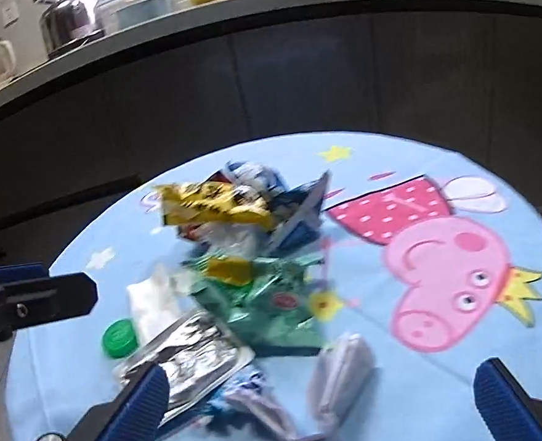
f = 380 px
### What distance is there between the surface at <309, 147> and the surface at <503, 277>?
Approximately 33.4 cm

### how far away is the surface at <201, 24> from the camera in this shot
Approximately 80.0 cm

### Can you tell how far the surface at <503, 277> is from the camera?
Approximately 25.7 cm

### How far off is the surface at <309, 147> from whoever took this picture?
Approximately 52.7 cm

### If I drew a straight line from the surface at <201, 24> to the surface at <528, 171>, how long would it be?
Approximately 104.6 cm

